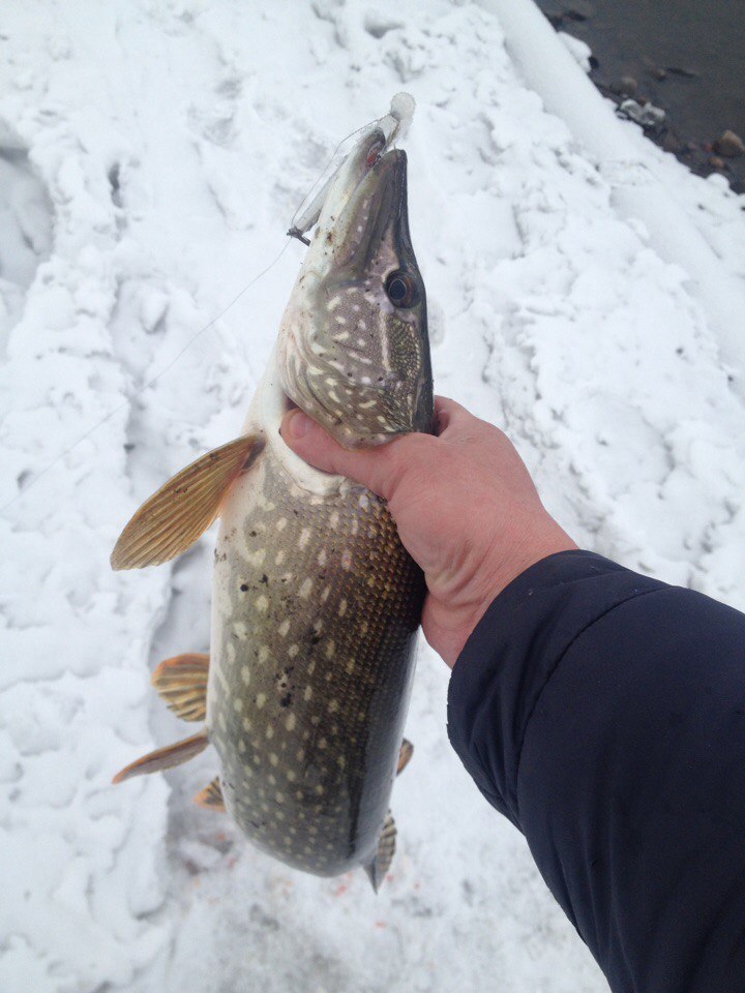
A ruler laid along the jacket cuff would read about twelve centimetres.
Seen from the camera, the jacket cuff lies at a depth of thirty-two centimetres.
